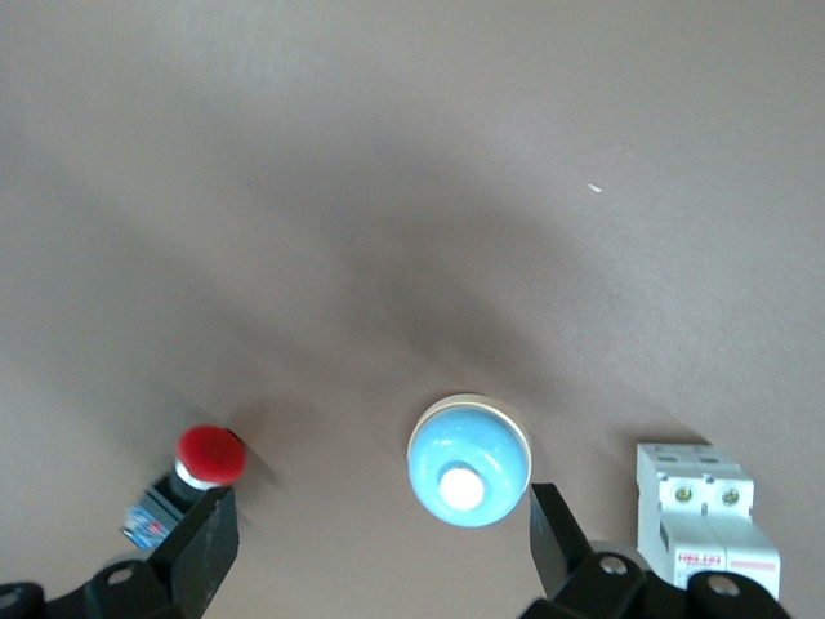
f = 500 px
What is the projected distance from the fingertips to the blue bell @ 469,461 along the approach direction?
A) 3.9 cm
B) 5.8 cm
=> B
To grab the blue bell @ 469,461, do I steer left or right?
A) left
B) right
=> B
